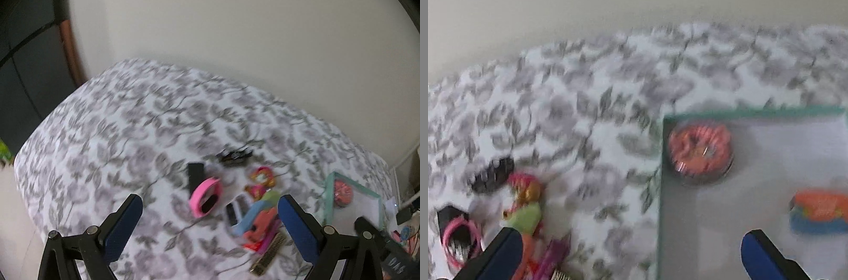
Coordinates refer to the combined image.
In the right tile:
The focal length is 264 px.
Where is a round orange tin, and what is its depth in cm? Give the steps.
Pixel: (700, 148)
Endpoints: (669, 155), (732, 149)
Apparent size = √((732 − 669)² + (155 − 149)²) = 63 px
Actual size ≈ 6.2 cm
Distance from the camera = focal length × actual size ÷ apparent size = 264 × 6.2 ÷ 63 = 26.0 cm
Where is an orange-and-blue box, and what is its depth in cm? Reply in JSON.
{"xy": [822, 211], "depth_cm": 19.0}
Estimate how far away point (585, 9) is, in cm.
42.4
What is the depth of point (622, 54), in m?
0.401
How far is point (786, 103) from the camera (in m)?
0.287
